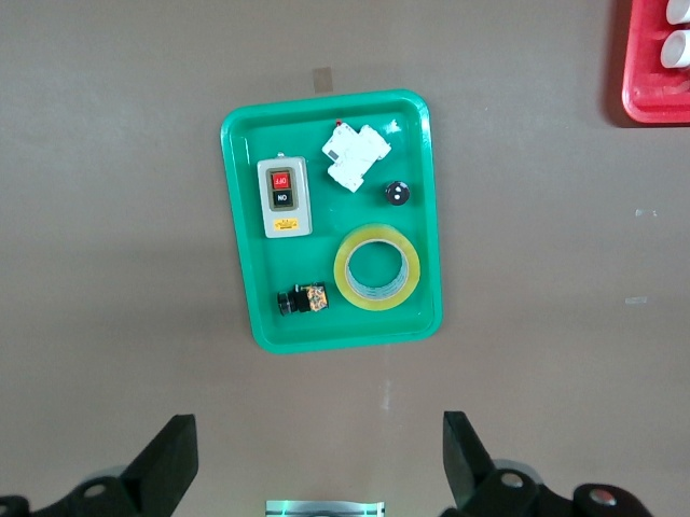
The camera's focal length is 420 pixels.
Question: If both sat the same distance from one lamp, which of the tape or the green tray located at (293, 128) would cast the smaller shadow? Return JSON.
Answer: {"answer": "the tape"}

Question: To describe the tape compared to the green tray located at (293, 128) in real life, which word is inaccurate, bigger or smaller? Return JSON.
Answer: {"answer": "bigger"}

